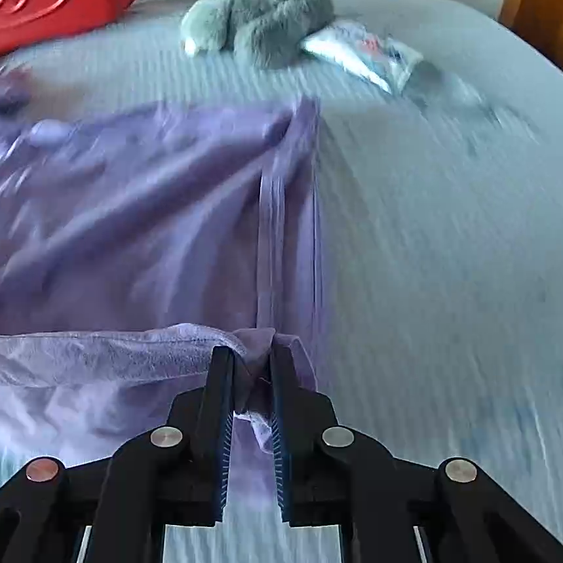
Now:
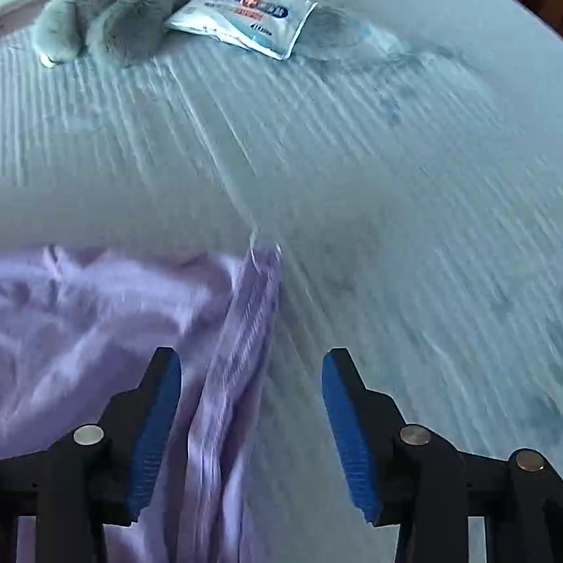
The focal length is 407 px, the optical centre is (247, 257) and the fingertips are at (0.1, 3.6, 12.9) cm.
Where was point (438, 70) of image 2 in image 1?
[509, 125]
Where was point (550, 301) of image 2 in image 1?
out of view
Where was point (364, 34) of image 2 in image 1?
[455, 87]
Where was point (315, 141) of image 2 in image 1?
[414, 156]
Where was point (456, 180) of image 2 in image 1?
[516, 204]
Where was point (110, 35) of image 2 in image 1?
[257, 40]
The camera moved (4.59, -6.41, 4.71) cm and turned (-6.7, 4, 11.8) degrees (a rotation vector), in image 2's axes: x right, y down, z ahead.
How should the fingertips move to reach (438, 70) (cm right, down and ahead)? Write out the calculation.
In image 1: (509, 125)
Lens distortion: too large to triangulate
Depth by eye ≈ 25.4 cm
Right of the camera ≈ 14.2 cm
Down from the camera ≈ -13.8 cm
Offset = (right, down, depth) - fingertips = (14.2, -13.8, 25.4) - (0.1, 3.6, 12.9) = (14.1, -17.4, 12.5) cm
Between the fingers? no
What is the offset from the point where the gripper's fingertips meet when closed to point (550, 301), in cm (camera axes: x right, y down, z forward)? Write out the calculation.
In image 1: out of view, so can't triangulate
Depth by eye ≈ 18.1 cm
Right of the camera ≈ 17.0 cm
Down from the camera ≈ 2.5 cm
Offset = (right, down, depth) - fingertips = (17.0, 2.5, 18.1) - (0.1, 3.6, 12.9) = (16.9, -1.1, 5.2) cm
Between the fingers? no
